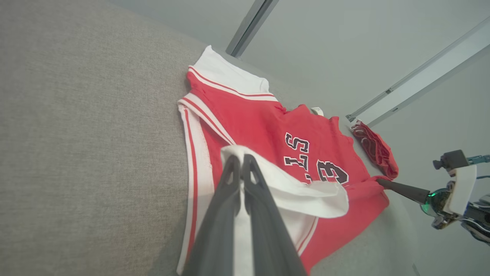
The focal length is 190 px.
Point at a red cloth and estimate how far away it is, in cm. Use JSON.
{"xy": [378, 150], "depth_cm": 48.5}
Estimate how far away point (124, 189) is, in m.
0.133
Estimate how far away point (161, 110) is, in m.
0.189
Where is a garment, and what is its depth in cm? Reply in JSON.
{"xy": [234, 114], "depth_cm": 23.8}
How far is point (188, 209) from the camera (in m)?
0.149
